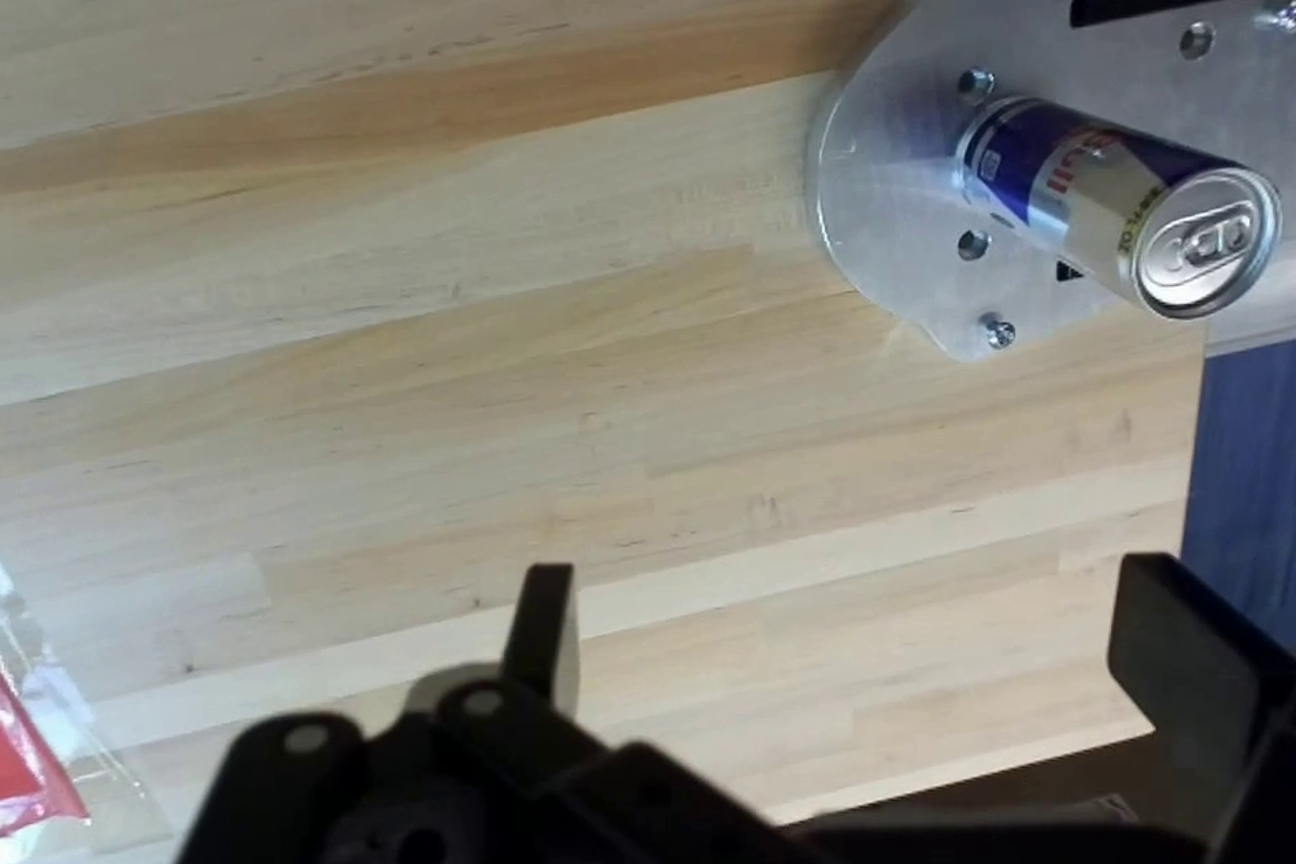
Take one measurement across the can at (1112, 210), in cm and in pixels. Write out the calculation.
Real size ≈ 5.2 cm
Edge pixels: (1092, 274), (1138, 133)
Size in the image = sqrt((1138 - 1092)^2 + (274 - 133)^2) = 148 px
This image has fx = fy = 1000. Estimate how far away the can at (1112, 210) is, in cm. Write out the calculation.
Distance from the camera = focal length * real size / size in the image = 1000 * 5.2 / 148 = 35.1 cm
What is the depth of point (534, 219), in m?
0.436
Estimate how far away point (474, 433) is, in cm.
48.2
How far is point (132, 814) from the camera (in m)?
0.564
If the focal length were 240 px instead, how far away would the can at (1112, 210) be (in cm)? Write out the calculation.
Distance from the camera = focal length * real size / size in the image = 240 * 5.2 / 148 = 8.4 cm
